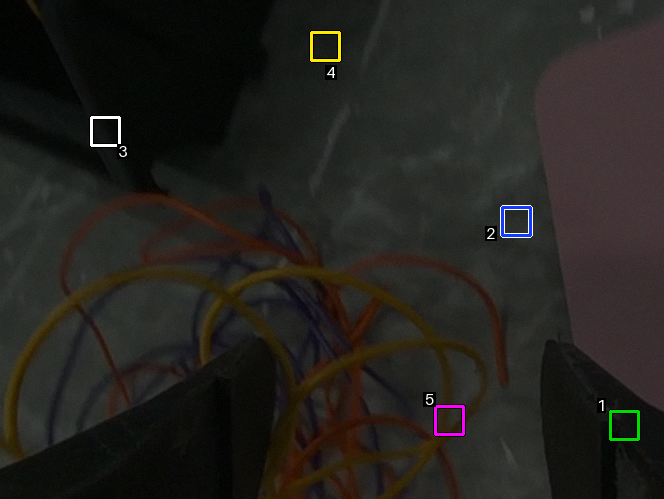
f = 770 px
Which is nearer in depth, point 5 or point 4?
Point 5.
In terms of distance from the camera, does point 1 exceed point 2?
No.
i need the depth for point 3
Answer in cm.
23.6 cm.
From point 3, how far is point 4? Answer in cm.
7.6 cm.
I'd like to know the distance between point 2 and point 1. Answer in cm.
11.8 cm.
